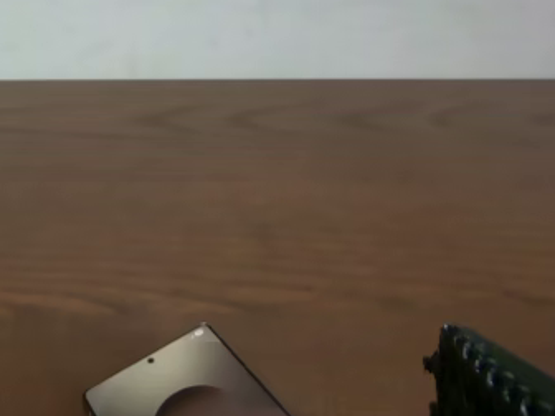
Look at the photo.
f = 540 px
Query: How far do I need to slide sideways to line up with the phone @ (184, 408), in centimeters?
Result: 1.1cm left
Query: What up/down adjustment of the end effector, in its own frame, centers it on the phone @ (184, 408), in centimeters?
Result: 14.3cm down
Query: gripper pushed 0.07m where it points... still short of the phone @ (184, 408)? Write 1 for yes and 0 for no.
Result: 1
